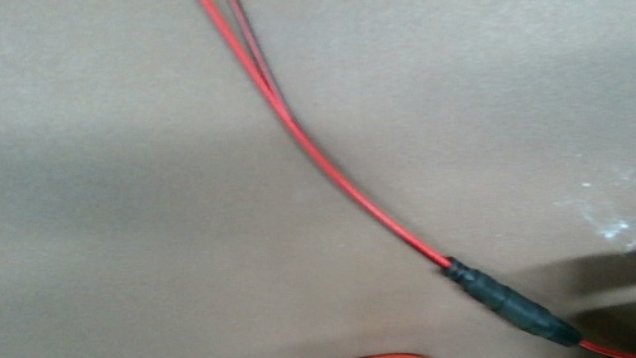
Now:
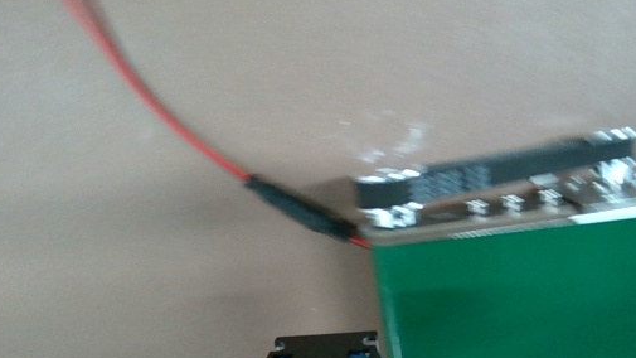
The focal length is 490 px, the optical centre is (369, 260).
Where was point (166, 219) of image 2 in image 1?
[312, 317]
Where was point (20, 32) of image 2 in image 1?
[110, 34]
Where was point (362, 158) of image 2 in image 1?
[601, 232]
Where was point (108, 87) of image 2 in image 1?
[245, 124]
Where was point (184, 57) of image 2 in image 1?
[370, 82]
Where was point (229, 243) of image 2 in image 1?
[400, 348]
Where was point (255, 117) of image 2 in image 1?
[463, 174]
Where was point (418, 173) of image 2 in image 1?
out of view
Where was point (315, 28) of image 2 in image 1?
[569, 48]
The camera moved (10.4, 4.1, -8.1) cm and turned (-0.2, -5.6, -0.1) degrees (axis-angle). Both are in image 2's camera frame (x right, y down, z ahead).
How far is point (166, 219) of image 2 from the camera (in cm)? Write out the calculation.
Match in image 1: (312, 317)
Lens distortion: small
Corrected for the turn = (312, 317) rotated by (0.2, 5.6, 0.1) degrees = (360, 315)
Shift in x = 360 - 166 = 194 px
Pixels from centre = 360 - 369 = -9 px
Depth = (focal length * move right - pixels from centre * move ahead) / shift = (490 * 10.4 - (-9) * (-8.1)) / 194 = (5096 - 72.9) / 194 = 5023.1 / 194 = 25.9 cm
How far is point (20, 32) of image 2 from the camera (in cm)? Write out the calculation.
Match in image 1: (110, 34)
Lens distortion: small
Corrected for the turn = (110, 34) rotated by (0.2, 5.6, 0.1) degrees = (168, 42)
Shift in x = 168 - 20 = 148 px
Pixels from centre = 168 - 369 = -201 px
Depth = (focal length * move right - pixels from centre * move ahead) / shift = (490 * 10.4 - (-201) * (-8.1)) / 148 = (5096 - 1628.1) / 148 = 3467.9 / 148 = 23.4 cm
